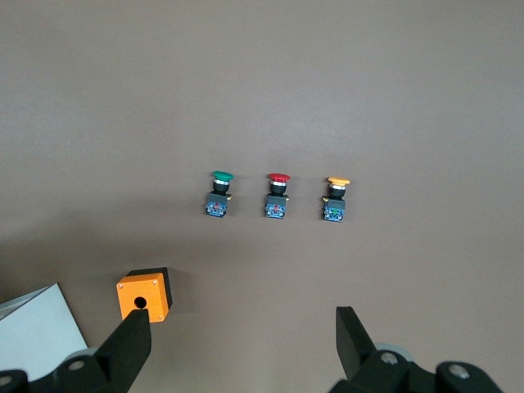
yellow button in view: True.
